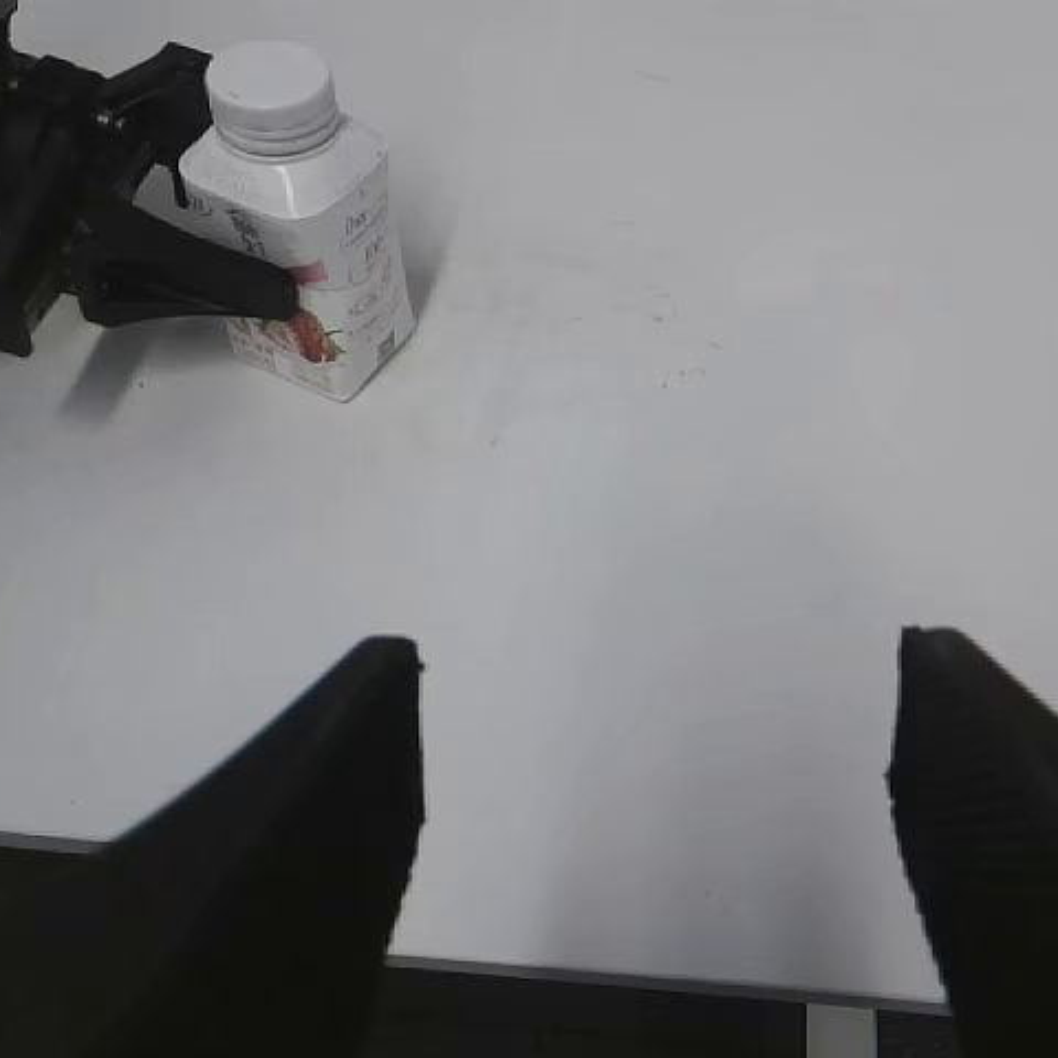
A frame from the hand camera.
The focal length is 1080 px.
measured depth of the bottle (cm):
37.4
range the bottle at pixel <285, 177> to the white cap at pixel <270, 87> (cm):
2.9
required jaw opening for the white cap (cm):
4.0
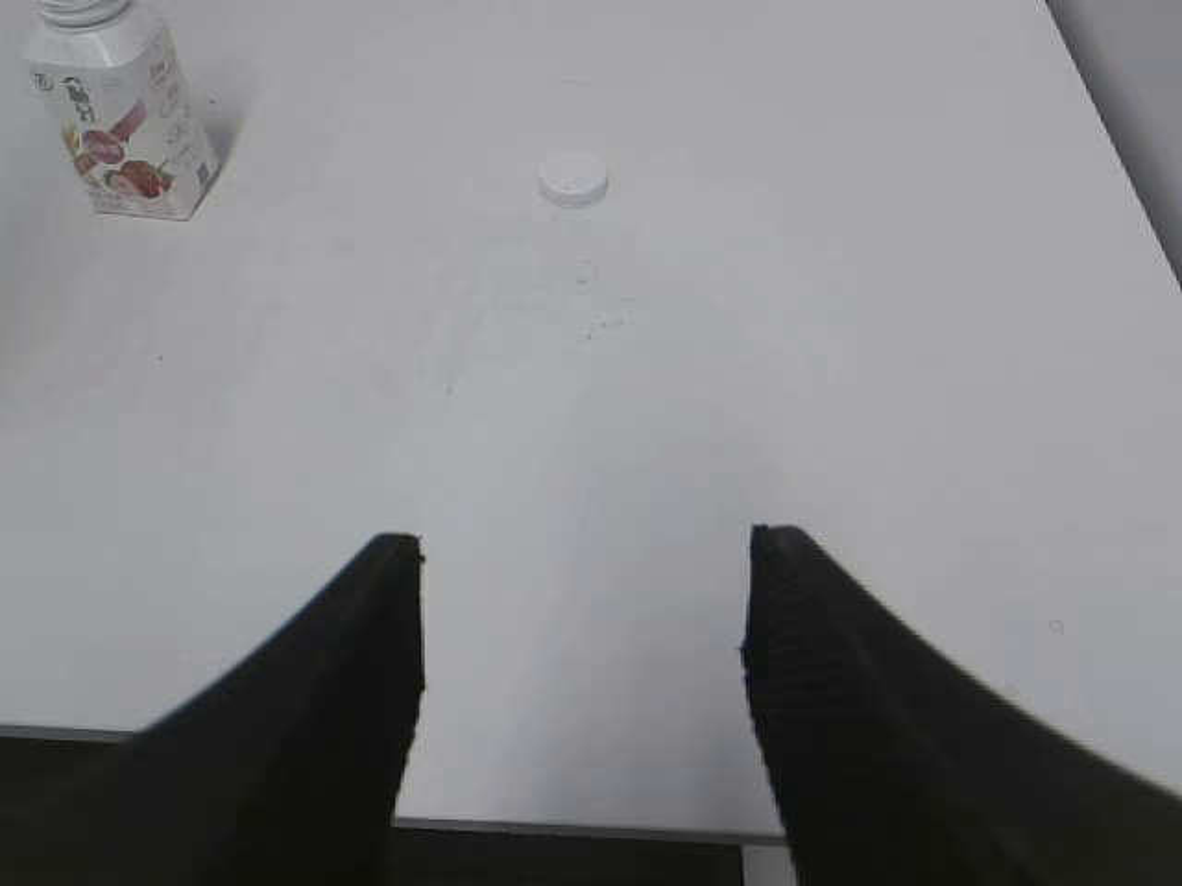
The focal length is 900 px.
measured depth of the white cap at pixel <573, 179> (cm):
52.7
range the bottle at pixel <100, 56> to the white cap at pixel <573, 179> (cm):
24.3
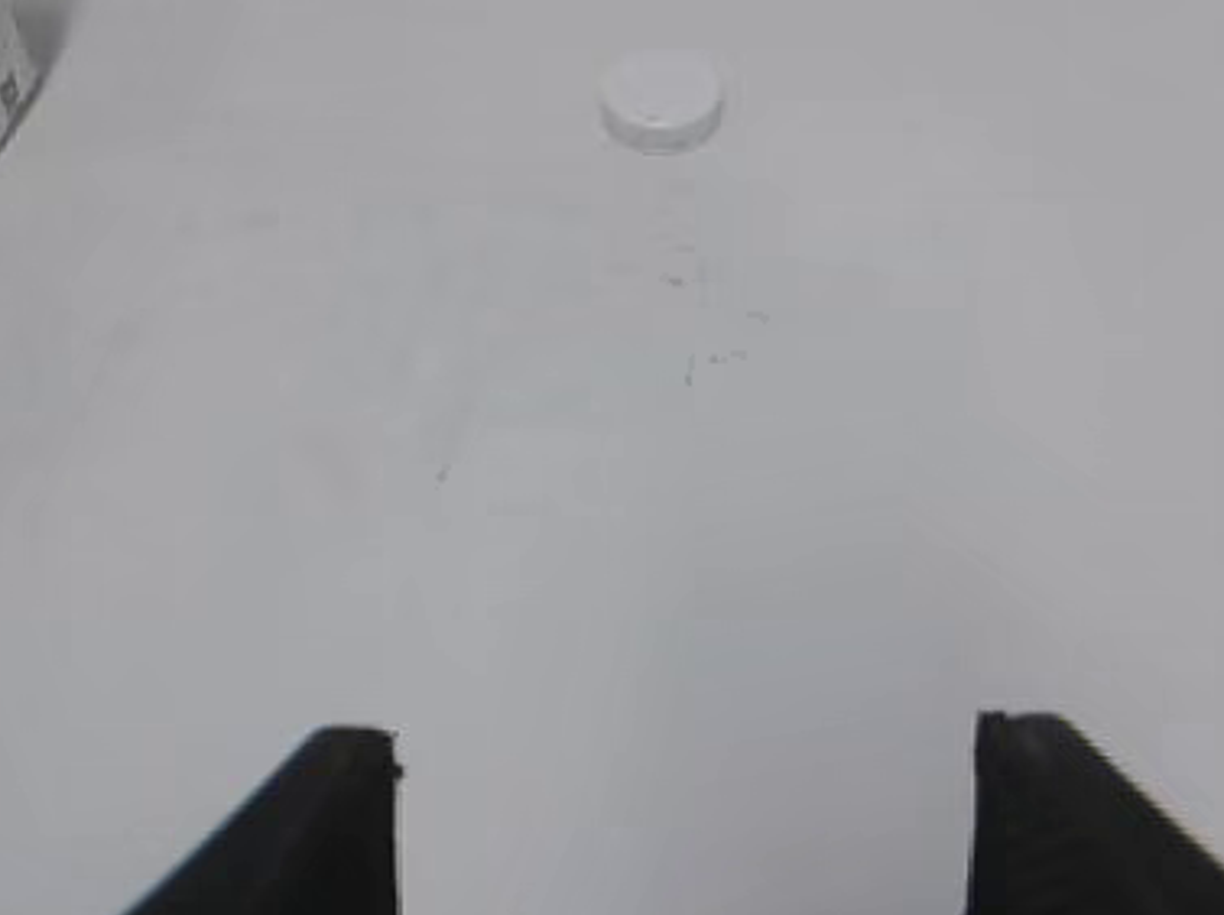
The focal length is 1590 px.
measured depth of the white cap at pixel <663, 98> (cm):
52.7
